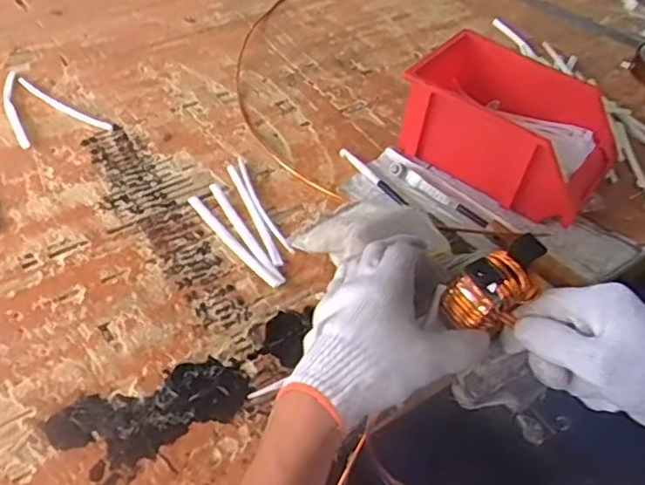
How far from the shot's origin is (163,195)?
2.389ft

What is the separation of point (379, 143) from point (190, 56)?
0.327 meters

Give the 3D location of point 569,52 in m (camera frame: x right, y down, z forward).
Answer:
(0.372, -0.285, 0.934)

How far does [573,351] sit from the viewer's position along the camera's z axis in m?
0.424

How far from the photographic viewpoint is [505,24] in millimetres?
994

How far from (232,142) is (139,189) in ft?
0.450

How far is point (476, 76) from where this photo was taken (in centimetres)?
76.2

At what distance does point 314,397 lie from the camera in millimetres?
391

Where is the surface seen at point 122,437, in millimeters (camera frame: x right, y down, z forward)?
(-172, 167, 533)

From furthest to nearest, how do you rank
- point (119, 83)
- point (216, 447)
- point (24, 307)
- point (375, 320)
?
point (119, 83)
point (24, 307)
point (216, 447)
point (375, 320)

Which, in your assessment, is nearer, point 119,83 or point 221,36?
point 119,83

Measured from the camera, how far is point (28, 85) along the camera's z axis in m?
0.833

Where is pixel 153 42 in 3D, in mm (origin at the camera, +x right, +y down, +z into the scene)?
(-258, -306, 950)

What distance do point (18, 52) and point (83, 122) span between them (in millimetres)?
200

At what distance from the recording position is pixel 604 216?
2.414ft

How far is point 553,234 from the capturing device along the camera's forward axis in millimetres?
699

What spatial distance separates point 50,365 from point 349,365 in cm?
31.7

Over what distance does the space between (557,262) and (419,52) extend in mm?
437

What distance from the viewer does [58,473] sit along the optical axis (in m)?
0.510

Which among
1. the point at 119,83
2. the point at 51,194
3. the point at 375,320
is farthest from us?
the point at 119,83

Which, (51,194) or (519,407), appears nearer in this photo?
(519,407)

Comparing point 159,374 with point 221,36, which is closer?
point 159,374

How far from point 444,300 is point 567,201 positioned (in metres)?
0.296
